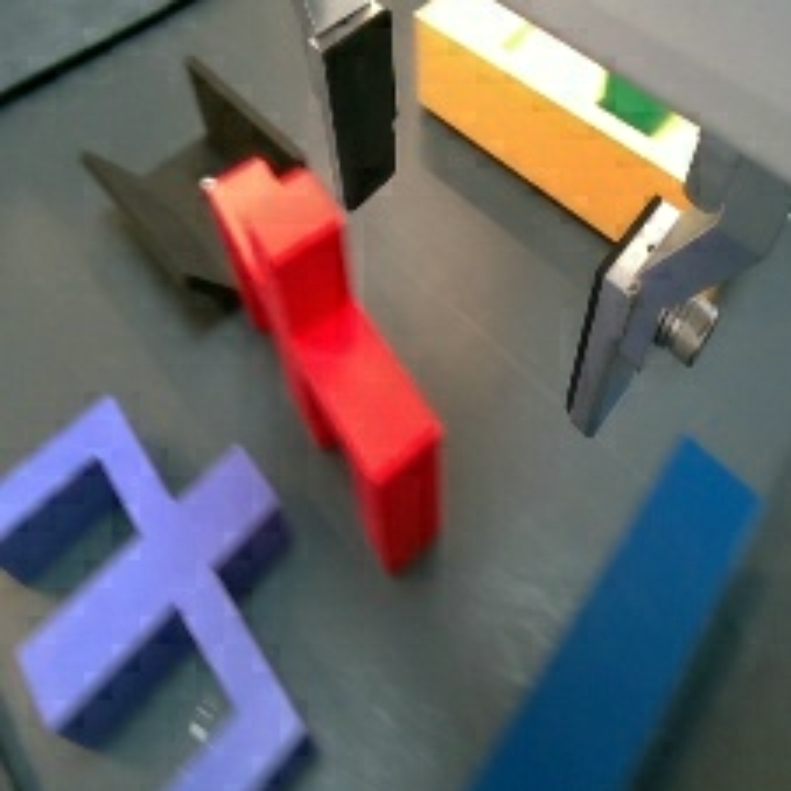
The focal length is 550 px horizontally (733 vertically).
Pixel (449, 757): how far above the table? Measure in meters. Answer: 0.000
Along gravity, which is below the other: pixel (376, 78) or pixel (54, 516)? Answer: pixel (54, 516)
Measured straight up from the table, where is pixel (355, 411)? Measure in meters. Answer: 0.066
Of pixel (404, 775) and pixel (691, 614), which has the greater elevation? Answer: pixel (691, 614)
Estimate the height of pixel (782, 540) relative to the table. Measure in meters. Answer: 0.017
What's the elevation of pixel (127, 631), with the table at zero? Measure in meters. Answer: 0.030
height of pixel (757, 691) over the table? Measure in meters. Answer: 0.029
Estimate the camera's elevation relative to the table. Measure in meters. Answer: 0.239
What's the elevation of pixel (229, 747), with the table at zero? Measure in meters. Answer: 0.029
